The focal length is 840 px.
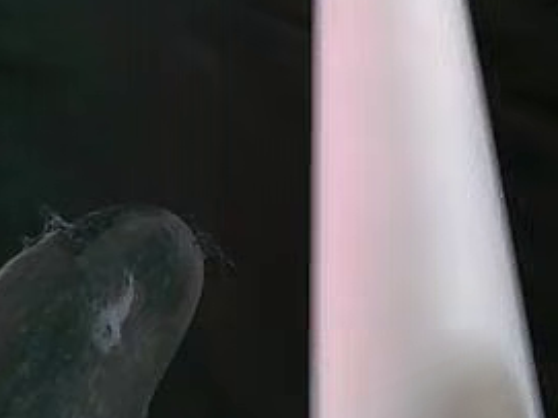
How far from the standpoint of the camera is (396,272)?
0.133 m

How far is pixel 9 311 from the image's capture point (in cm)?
7.4

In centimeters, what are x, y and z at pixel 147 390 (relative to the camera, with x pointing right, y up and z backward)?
(-1.3, -1.8, -8.6)

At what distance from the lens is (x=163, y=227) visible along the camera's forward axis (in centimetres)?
9.6

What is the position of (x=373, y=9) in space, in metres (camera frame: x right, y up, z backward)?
(0.019, 0.040, -0.165)

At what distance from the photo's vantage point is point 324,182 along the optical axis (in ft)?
0.509

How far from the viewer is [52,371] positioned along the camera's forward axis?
0.069 metres

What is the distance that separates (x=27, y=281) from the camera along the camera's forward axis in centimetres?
7.8

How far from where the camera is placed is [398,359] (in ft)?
0.409

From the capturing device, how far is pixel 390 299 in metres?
0.130

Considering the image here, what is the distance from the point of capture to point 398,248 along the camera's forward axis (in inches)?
5.32
